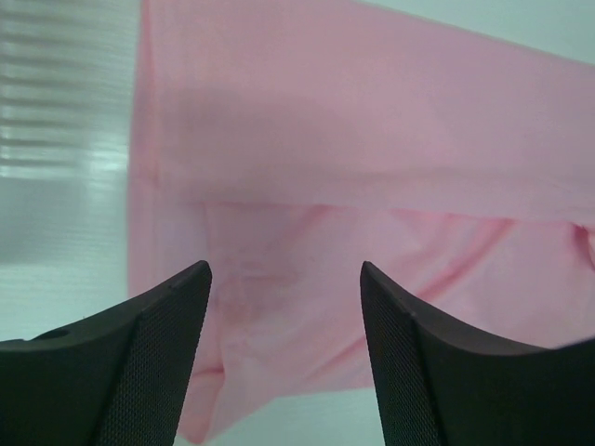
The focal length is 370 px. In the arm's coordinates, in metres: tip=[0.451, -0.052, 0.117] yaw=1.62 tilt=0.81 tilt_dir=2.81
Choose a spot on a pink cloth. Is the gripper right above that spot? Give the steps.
Pink cloth: pixel (314, 137)
Spot straight below the gripper: (234, 230)
Offset right in the picture ≈ 0.055 m
Offset up in the picture ≈ 0.062 m
Picture right, in the arm's axes = (cos(yaw), sin(yaw)) = (cos(1.62), sin(1.62)) = (-0.049, 0.999)
Picture up, in the arm's axes = (-sin(yaw), cos(yaw)) = (-0.999, -0.049)
Move = offset right × picture right + offset up × picture up = 0.055 × (-0.049, 0.999) + 0.062 × (-0.999, -0.049) = (-0.065, 0.052) m
New position = tip + move = (0.451, -0.052) + (-0.065, 0.052) = (0.386, 0.000) m
Length of the move = √((-0.065)² + 0.052²) = 0.083 m
Lined up (within 0.02 m)? 0.083 ≥ 0.02, so no
